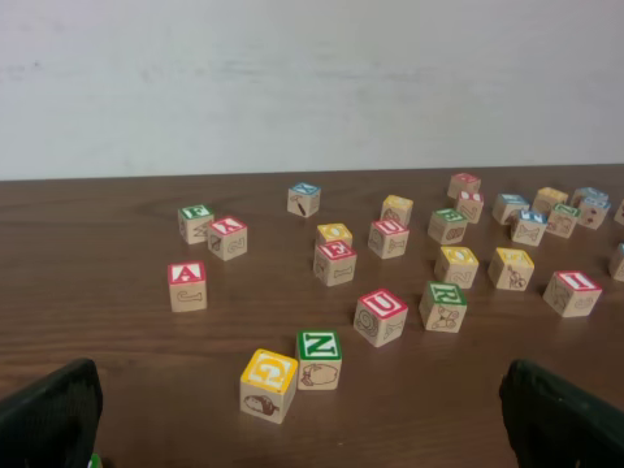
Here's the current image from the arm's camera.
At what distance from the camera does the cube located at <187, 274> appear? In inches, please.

Roughly 13.8 inches.

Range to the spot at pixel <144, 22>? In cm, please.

It's about 49.2 centimeters away.

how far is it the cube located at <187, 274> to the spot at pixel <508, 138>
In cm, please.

It comes to 58.9 centimeters.

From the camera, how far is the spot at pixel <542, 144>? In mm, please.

About 730 millimeters.

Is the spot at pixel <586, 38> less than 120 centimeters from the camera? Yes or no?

yes

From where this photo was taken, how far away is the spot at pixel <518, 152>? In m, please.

It's about 0.725 meters away.

